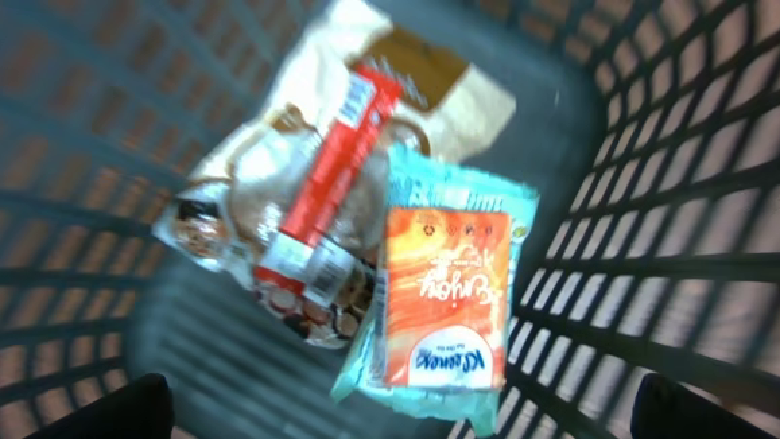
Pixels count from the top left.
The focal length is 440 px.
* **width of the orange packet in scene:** 2.0 inches
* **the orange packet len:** 3.0 inches
